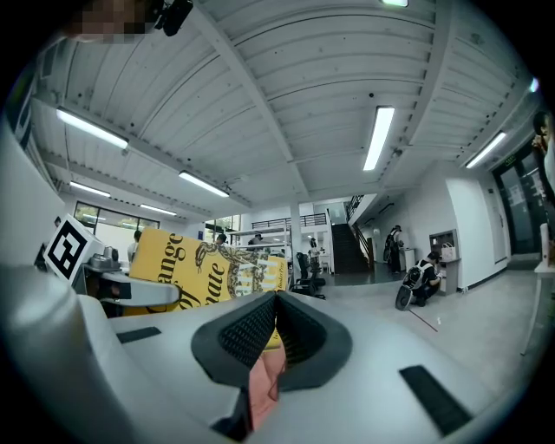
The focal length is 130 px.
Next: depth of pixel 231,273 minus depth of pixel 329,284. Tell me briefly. Close to -10.0 ft.
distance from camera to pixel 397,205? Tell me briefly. Maybe 11.0 ft.
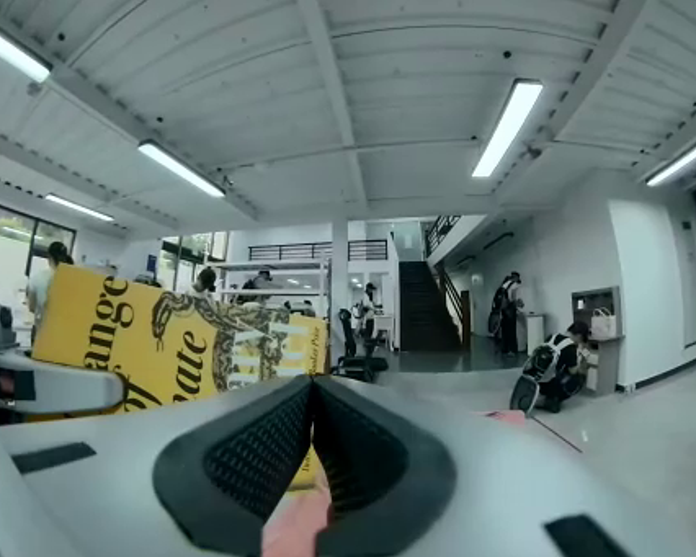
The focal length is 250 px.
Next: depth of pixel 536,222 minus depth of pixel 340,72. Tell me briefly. Close to 7.7 ft.
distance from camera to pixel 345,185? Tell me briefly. Maybe 10.3 ft.
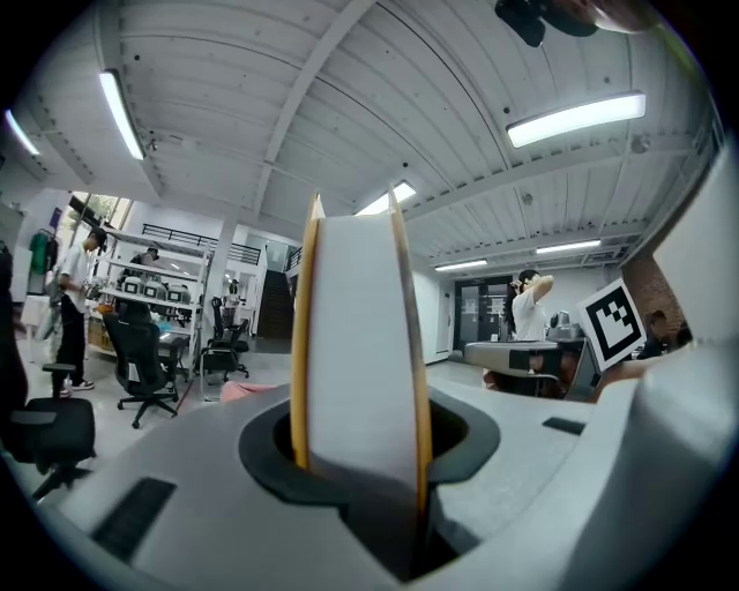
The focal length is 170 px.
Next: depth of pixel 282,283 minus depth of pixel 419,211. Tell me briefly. Close to 10.1 ft.
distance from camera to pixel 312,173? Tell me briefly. Maybe 6.2 ft.
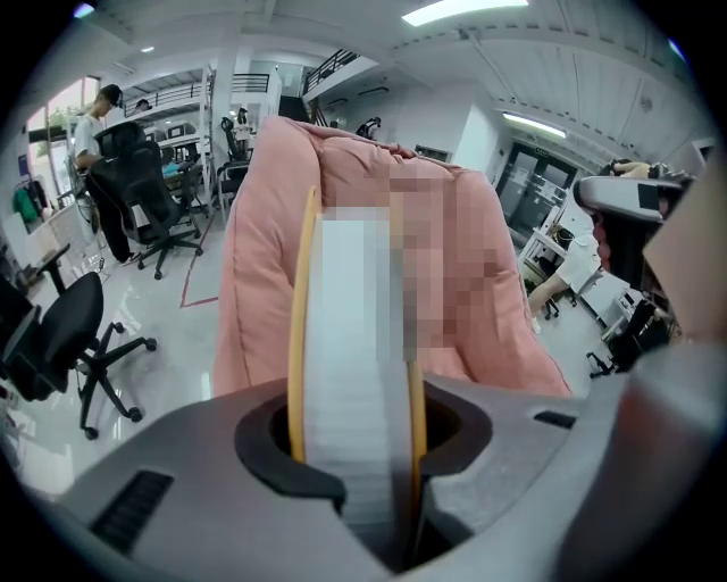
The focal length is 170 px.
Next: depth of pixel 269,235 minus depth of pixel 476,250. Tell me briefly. Close to -0.6 ft.
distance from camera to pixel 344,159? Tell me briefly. Maybe 1.0 ft.
